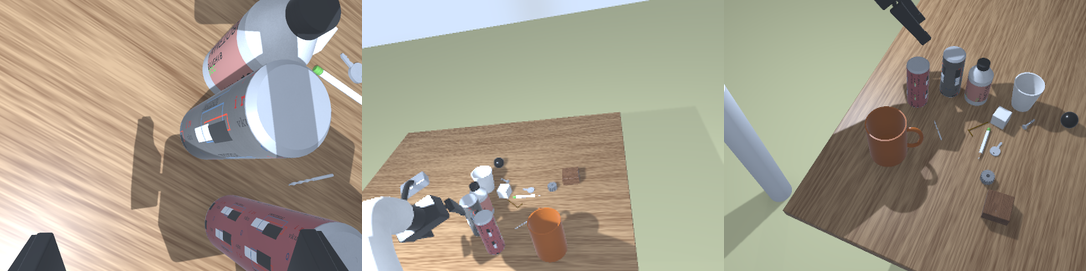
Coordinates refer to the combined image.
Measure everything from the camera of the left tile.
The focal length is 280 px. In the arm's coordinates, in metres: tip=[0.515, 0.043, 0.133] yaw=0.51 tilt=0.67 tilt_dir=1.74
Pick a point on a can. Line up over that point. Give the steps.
Can: at (273, 234)
Spot straight below the gripper: (136, 201)
Offset right in the picture ≈ 0.070 m
Offset up in the picture ≈ -0.008 m
Picture right, in the arm's axes = (cos(yaw), sin(yaw)) = (cos(0.51), sin(0.51)) = (0.873, 0.488)
Picture up, in the arm's axes = (-sin(yaw), cos(yaw)) = (-0.488, 0.873)
Move = offset right · picture right + offset up · picture up = 0.070 · (0.873, 0.488) + (-0.008) · (-0.488, 0.873) = (0.065, 0.027) m
Target = tip + move = (0.515, 0.043) + (0.065, 0.027) = (0.580, 0.070) m
Distance to move = √(0.065² + 0.027²) = 0.070 m
Lined up before moving (within 0.02 m)? 0.070 ≥ 0.02, so no
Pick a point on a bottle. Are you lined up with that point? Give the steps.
Bottle: at (269, 38)
Spot straight below the gripper: (136, 201)
Offset right in the picture ≈ 0.077 m
Offset up in the picture ≈ 0.116 m
Picture right, in the arm's axes = (cos(yaw), sin(yaw)) = (cos(0.51), sin(0.51)) = (0.873, 0.488)
Picture up, in the arm's axes = (-sin(yaw), cos(yaw)) = (-0.488, 0.873)
Move = offset right · picture right + offset up · picture up = 0.077 · (0.873, 0.488) + 0.116 · (-0.488, 0.873) = (0.011, 0.139) m
Target = tip + move = (0.515, 0.043) + (0.011, 0.139) = (0.526, 0.182) m
Distance to move = √(0.011² + 0.139²) = 0.139 m
Lined up (within 0.02 m)? 0.139 ≥ 0.02, so no
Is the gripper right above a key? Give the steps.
Key: at (353, 69)
Spot straight below the gripper: (136, 201)
Offset right in the picture ≈ 0.252 m
Offset up in the picture ≈ 0.140 m
Picture right, in the arm's axes = (cos(yaw), sin(yaw)) = (cos(0.51), sin(0.51)) = (0.873, 0.488)
Picture up, in the arm's axes = (-sin(yaw), cos(yaw)) = (-0.488, 0.873)
Move = offset right · picture right + offset up · picture up = 0.252 · (0.873, 0.488) + 0.140 · (-0.488, 0.873) = (0.152, 0.245) m
Target = tip + move = (0.515, 0.043) + (0.152, 0.245) = (0.667, 0.288) m
Distance to move = √(0.152² + 0.245²) = 0.288 m
Lined up (within 0.02 m)? 0.288 ≥ 0.02, so no
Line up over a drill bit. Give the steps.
Drill bit: at (312, 179)
Spot straight below the gripper: (136, 201)
Offset right in the picture ≈ 0.189 m
Offset up in the picture ≈ 0.014 m
Picture right, in the arm's axes = (cos(yaw), sin(yaw)) = (cos(0.51), sin(0.51)) = (0.873, 0.488)
Picture up, in the arm's axes = (-sin(yaw), cos(yaw)) = (-0.488, 0.873)
Move = offset right · picture right + offset up · picture up = 0.189 · (0.873, 0.488) + 0.014 · (-0.488, 0.873) = (0.158, 0.104) m
Target = tip + move = (0.515, 0.043) + (0.158, 0.104) = (0.673, 0.147) m
Distance to move = √(0.158² + 0.104²) = 0.189 m
Lined up before moving (within 0.02 m)? 0.189 ≥ 0.02, so no
